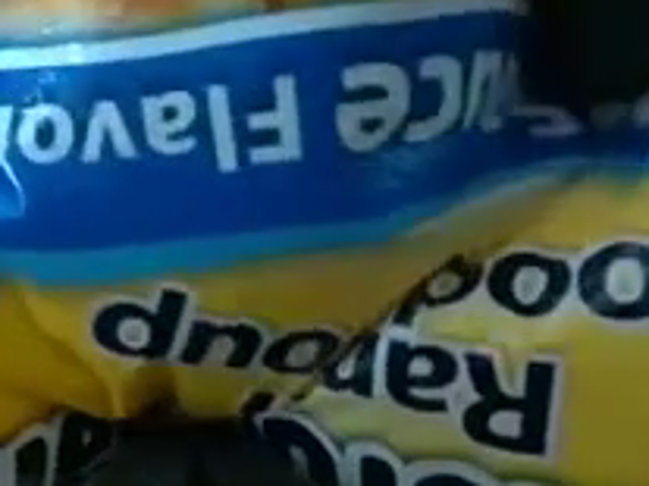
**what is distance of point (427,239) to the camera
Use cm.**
8.7 cm

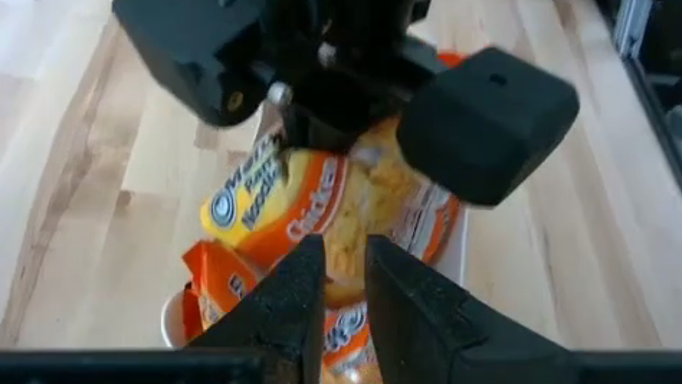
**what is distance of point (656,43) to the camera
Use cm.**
59.7 cm

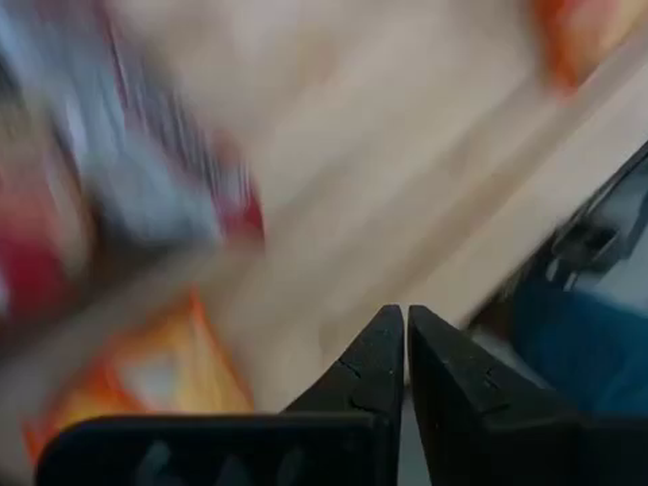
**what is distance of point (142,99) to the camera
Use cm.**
17.7 cm

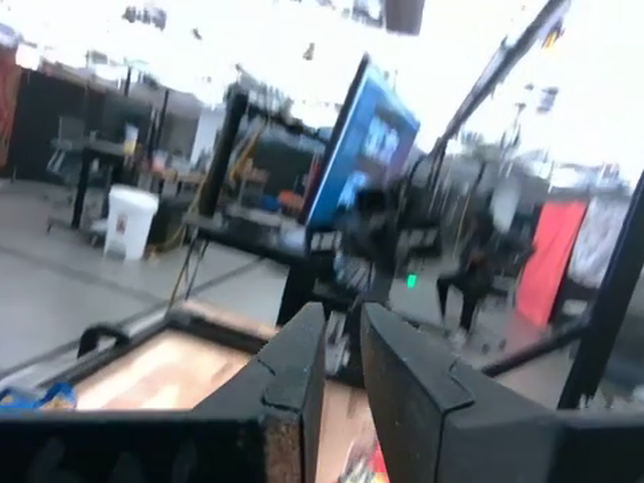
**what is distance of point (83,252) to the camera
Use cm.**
406.2 cm

